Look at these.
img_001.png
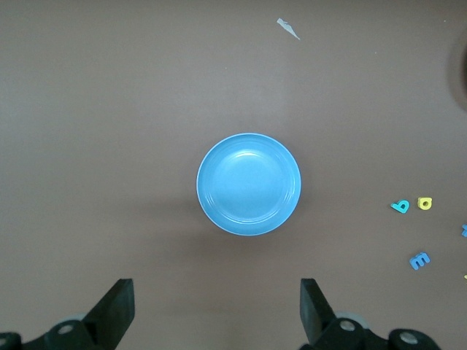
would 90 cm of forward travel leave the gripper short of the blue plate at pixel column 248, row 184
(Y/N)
N
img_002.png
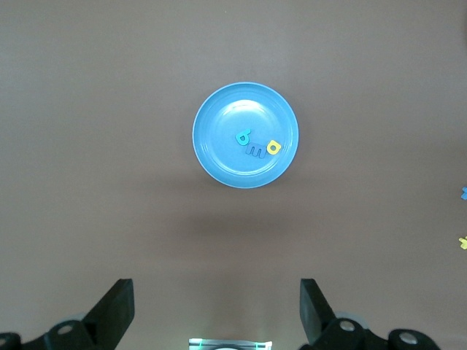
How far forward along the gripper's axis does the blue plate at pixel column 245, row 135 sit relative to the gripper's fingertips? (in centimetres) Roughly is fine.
39
